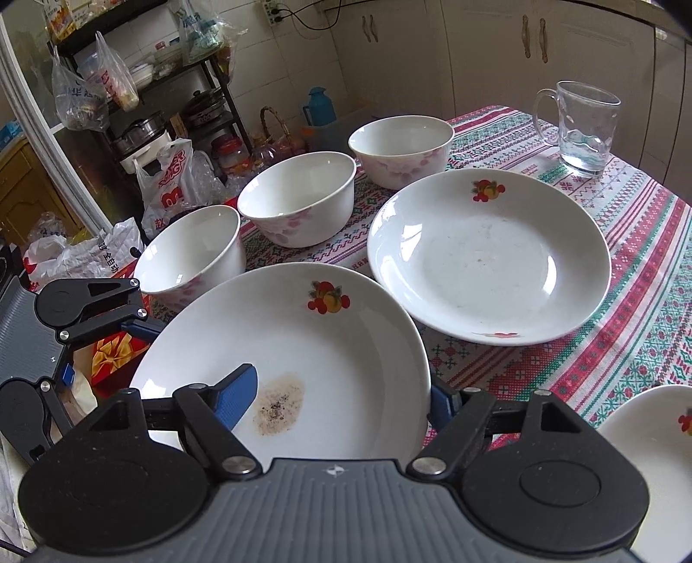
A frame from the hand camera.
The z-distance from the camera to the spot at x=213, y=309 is 19.0 centimeters.
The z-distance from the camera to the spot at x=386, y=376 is 14.1 centimeters.
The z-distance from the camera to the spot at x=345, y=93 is 161.9 centimeters.
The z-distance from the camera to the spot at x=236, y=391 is 11.6 centimeters.
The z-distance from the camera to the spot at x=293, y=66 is 139.7 centimeters.
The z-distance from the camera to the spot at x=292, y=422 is 15.2 centimeters.
